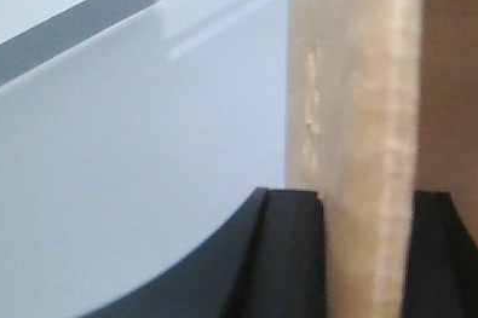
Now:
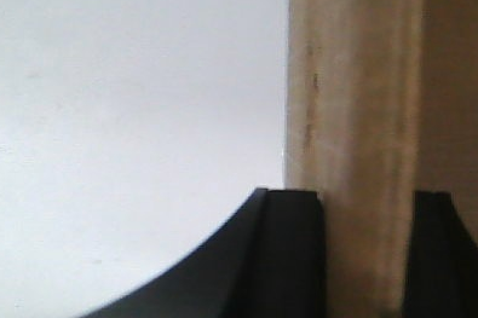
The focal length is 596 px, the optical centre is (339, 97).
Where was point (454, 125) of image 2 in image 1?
[452, 126]
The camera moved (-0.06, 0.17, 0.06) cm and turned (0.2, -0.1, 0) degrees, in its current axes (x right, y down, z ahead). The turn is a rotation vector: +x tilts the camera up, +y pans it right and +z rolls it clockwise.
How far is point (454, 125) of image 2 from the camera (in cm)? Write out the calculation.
In image 1: (452, 126)
Lens distortion: small
Corrected for the turn = (452, 126) rotated by (-0.2, 0.1, 0) degrees = (453, 128)
Parallax in y = 128 - 125 = 3 px, too small to triangulate
Estimated depth ≈ 34.7 cm
